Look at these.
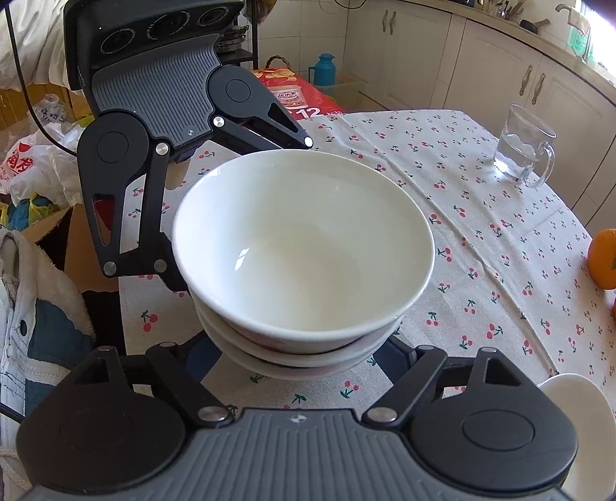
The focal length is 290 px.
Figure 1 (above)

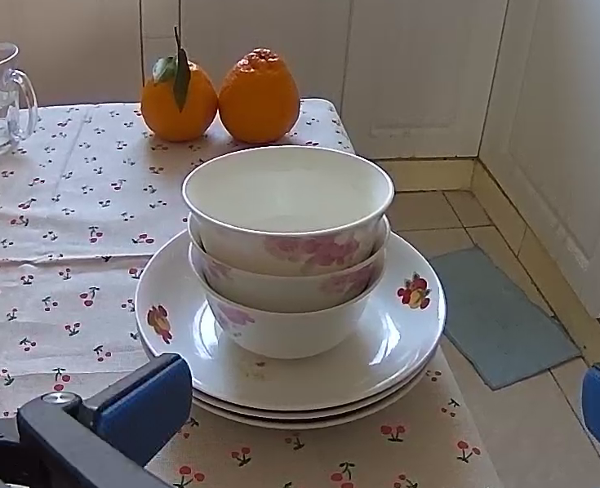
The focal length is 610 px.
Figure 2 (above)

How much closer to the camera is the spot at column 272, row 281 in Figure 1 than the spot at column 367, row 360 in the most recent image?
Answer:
202mm
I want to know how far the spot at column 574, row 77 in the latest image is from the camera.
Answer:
Roughly 1061mm
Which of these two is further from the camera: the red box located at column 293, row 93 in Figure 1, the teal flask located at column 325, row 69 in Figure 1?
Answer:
The teal flask
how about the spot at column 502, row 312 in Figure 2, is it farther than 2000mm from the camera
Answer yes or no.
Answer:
No
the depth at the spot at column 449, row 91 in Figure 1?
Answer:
Roughly 998mm
